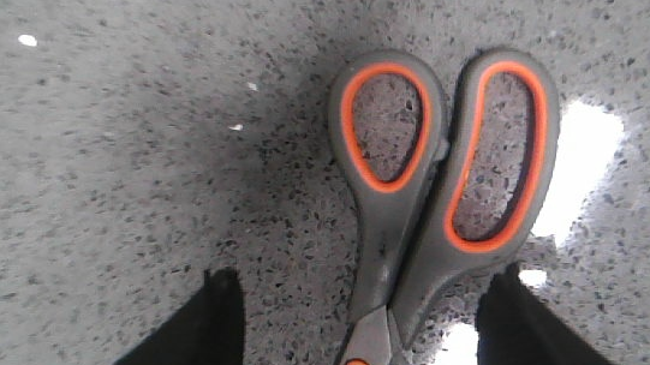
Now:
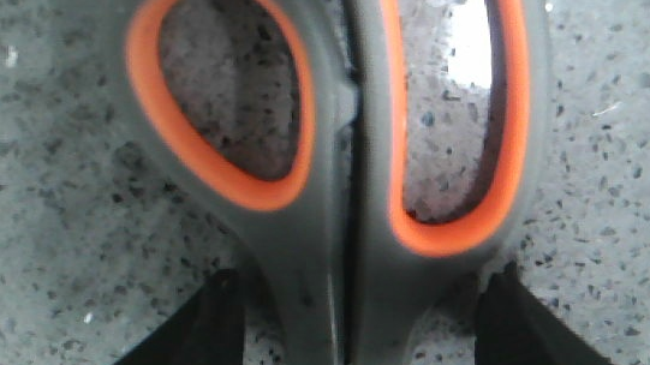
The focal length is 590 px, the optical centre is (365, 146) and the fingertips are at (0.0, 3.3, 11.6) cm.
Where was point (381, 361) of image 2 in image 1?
[409, 309]
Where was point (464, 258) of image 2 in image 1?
[478, 258]
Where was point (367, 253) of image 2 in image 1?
[423, 236]
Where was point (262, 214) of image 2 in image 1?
[375, 193]
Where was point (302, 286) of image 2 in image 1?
[382, 241]
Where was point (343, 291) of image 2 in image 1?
[402, 257]
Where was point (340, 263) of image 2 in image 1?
[407, 241]
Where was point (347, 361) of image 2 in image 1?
[388, 305]
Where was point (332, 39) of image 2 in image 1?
[445, 116]
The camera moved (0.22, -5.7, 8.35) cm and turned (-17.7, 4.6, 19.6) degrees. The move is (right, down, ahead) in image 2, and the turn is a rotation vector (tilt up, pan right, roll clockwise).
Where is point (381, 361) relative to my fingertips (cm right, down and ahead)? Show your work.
In image 1: (409, 309)
Lens distortion: small
Without the rotation = (409, 309) rotated by (17.7, -4.6, -19.6) degrees = (381, 111)
Shift in y = 111 − 361 = -250 px
Pixels from centre = 111 − 146 = -35 px
Depth = (focal length × move down − pixels from centre × move ahead) / shift = (590 × (-5.7) − (-35) × 8.35) / (-250) = (-3363 − (-292.25)) / (-250) = -3070.75 / (-250) = 12.3 cm
Right of the camera = (x − centre x) × depth / focal length = (381 − 365) × 12.3 / 590 = 0.3 cm
Down from the camera = (y − centre y) × depth / focal length = (361 − 146) × 12.3 / 590 = 4.5 cm
Offset = (right, down, depth) − fingertips = (0.3, 4.5, 12.3) − (0.0, 3.3, 11.6) = (0.3, 1.2, 0.7) cm
Would closing now pinch that exact spot? maybe
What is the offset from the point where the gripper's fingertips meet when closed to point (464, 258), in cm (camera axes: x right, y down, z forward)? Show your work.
In image 1: (478, 258)
Lens distortion: small
Without the rotation = (478, 258) rotated by (17.7, -4.6, -19.6) degrees = (430, 41)
Shift in y = 41 − 258 = -217 px
Pixels from centre = 41 − 146 = -105 px
Depth = (focal length × move down − pixels from centre × move ahead) / shift = (590 × (-5.7) − (-105) × 8.35) / (-217) = (-3363 − (-876.75)) / (-217) = -2486.25 / (-217) = 11.5 cm
Right of the camera = (x − centre x) × depth / focal length = (464 − 365) × 11.5 / 590 = 1.9 cm
Down from the camera = (y − centre y) × depth / focal length = (258 − 146) × 11.5 / 590 = 2.2 cm
Offset = (right, down, depth) − fingertips = (1.9, 2.2, 11.5) − (0.0, 3.3, 11.6) = (1.9, -1.1, -0.1) cm
Would closing now pinch that exact spot? maybe
